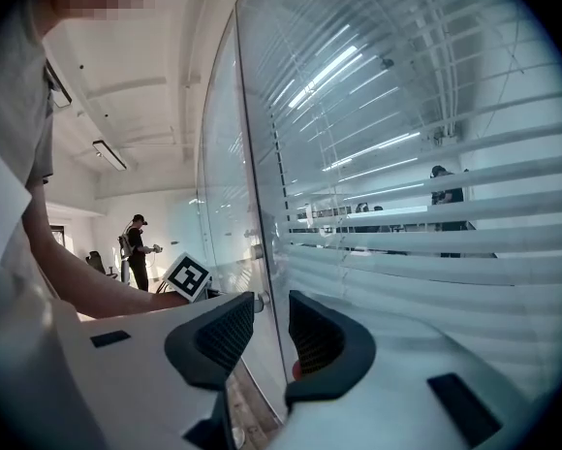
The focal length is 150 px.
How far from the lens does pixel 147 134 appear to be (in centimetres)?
219.9

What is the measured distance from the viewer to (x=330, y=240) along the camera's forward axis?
0.588ft

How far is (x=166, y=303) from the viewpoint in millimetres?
190

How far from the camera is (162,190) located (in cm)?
342.0

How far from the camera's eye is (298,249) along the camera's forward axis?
0.234 metres

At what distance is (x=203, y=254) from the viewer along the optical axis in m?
3.924

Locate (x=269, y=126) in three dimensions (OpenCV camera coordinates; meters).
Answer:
(-0.020, -0.189, 0.249)

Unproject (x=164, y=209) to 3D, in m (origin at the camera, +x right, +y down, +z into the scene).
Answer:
(-3.278, -0.407, 3.432)

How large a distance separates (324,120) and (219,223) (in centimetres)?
79.3

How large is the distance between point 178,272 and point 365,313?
27.9 centimetres

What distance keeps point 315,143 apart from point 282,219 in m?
0.137

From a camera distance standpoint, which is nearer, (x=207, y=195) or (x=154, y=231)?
(x=207, y=195)

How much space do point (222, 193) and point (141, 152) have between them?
4.381 metres

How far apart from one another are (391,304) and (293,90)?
307mm

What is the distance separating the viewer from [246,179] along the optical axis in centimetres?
31.5

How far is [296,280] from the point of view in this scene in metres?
0.247

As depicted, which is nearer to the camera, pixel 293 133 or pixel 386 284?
pixel 386 284

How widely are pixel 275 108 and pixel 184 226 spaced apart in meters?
4.421

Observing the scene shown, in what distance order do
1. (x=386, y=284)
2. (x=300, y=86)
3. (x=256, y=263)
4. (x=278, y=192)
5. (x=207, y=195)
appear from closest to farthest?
(x=386, y=284) → (x=300, y=86) → (x=278, y=192) → (x=256, y=263) → (x=207, y=195)

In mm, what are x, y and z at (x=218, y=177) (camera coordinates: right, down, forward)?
(-317, -239, 689)

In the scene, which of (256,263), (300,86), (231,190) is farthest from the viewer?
(231,190)

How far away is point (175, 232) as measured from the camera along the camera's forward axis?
3.555m
